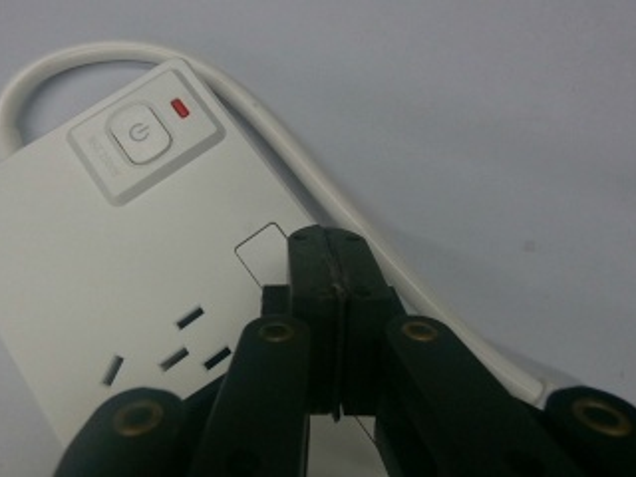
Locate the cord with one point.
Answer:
[330,201]

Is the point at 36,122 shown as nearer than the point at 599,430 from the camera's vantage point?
No

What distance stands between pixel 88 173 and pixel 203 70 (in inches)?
2.26

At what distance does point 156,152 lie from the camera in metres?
0.118

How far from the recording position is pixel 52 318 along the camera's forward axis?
0.107m

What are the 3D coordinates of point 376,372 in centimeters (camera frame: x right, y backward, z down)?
(1.0, -7.8, 2.4)

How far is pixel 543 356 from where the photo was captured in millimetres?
140

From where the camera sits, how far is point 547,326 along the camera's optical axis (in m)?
0.142

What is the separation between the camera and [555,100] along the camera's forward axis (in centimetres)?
16.3

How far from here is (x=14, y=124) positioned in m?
0.137

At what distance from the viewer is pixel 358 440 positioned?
0.102 metres

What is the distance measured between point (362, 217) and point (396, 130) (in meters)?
0.042

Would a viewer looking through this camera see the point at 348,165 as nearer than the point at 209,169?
No

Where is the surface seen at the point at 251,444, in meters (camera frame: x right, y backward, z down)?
(-0.008, -0.051, 0.025)

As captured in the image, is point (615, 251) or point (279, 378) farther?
point (615, 251)

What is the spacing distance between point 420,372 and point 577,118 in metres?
0.140

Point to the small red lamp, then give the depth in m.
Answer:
(181, 108), 0.122 m

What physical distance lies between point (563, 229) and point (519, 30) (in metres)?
0.078

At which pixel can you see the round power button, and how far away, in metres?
(140, 138), 0.119 metres

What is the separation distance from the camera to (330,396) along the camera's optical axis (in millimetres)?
80

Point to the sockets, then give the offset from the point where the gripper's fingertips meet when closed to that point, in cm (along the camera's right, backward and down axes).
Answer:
(171, 352), offset (-3.7, 0.5, 2.3)
